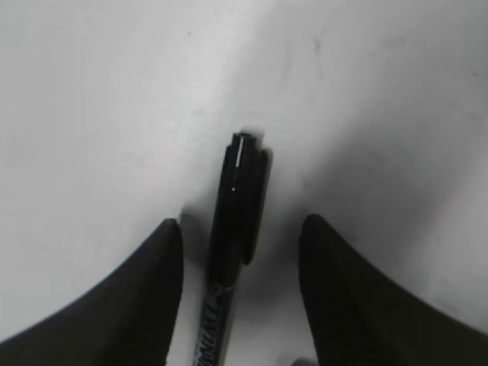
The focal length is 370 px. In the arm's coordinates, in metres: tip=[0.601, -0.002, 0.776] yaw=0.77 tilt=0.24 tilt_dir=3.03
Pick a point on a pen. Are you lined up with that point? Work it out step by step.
Pen: at (242, 191)
Where the gripper would land: (241, 247)
Error right in the picture ≈ 0.002 m
Error up in the picture ≈ 0.023 m
Picture right, in the arm's axes = (cos(yaw), sin(yaw)) = (cos(0.77), sin(0.77)) = (0.718, 0.696)
Picture up, in the arm's axes = (-sin(yaw), cos(yaw)) = (-0.696, 0.718)
Move = error right * picture right + error up * picture up = 0.002 * (0.718, 0.696) + 0.023 * (-0.696, 0.718) = (-0.015, 0.018) m
New position = tip + move = (0.601, -0.002) + (-0.015, 0.018) = (0.586, 0.016) m
Length of the move = sqrt((-0.015)^2 + 0.018^2) = 0.023 m
Lined up (within 0.02 m)? 0.023 >= 0.02, so no
